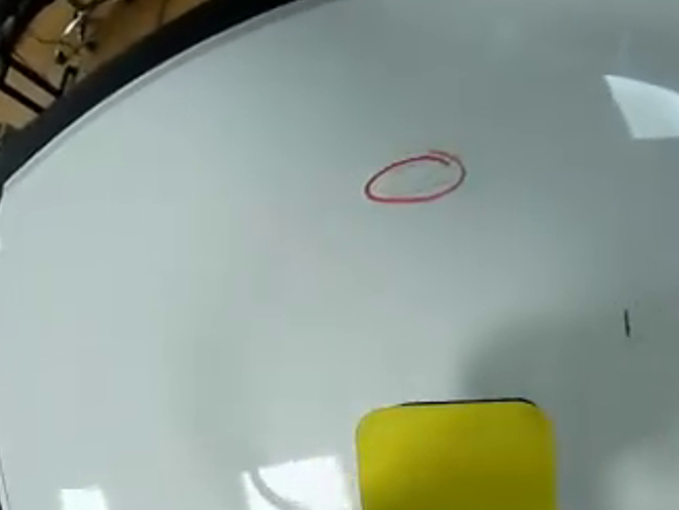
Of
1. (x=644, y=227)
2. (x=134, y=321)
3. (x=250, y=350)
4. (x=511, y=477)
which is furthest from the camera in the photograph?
(x=134, y=321)

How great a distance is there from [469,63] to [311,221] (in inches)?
4.42

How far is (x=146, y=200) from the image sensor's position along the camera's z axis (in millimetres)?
244

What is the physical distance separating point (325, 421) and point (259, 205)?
107mm

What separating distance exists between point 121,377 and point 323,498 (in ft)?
0.431

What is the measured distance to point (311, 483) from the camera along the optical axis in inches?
6.66

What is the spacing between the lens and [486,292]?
169 mm

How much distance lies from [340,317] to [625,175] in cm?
14.2

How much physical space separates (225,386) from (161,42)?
0.264 metres

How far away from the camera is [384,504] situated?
8.8cm

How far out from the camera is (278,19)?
0.258m

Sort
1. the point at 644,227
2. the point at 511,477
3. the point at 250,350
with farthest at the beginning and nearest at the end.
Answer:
the point at 250,350 > the point at 644,227 > the point at 511,477

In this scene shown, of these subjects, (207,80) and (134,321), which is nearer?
(134,321)

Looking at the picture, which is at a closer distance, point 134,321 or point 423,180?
point 423,180

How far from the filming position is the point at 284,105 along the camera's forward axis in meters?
0.230

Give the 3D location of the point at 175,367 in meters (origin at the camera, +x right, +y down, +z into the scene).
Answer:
(-0.084, 0.051, 0.206)

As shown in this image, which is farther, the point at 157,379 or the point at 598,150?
the point at 157,379

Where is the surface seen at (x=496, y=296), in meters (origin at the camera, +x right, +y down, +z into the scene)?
(0.063, 0.016, 0.167)

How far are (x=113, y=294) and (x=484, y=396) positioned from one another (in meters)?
0.208

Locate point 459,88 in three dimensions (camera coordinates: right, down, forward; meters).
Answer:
(0.053, -0.084, 0.202)

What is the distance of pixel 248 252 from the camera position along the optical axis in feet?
0.685

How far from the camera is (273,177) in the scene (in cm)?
21.7

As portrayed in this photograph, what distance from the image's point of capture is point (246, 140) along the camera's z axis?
230 millimetres
